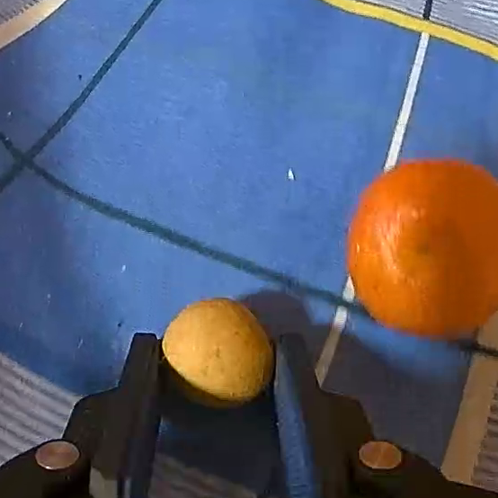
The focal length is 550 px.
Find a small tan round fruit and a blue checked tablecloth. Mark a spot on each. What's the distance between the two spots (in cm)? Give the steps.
Small tan round fruit: pixel (217, 350), depth ≈ 10.8 cm
Blue checked tablecloth: pixel (228, 77), depth ≈ 17.1 cm
Offset in the image plane ≈ 6.9 cm
Depth offset = 17.1 - 10.8 = 6.3 cm
Straight-line distance = √(offset in the image plane² + depth offset²) = √(6.9² + 6.3²) = 9.3 cm
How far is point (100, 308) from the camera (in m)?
0.134
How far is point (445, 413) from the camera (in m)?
0.118
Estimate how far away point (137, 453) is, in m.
0.084
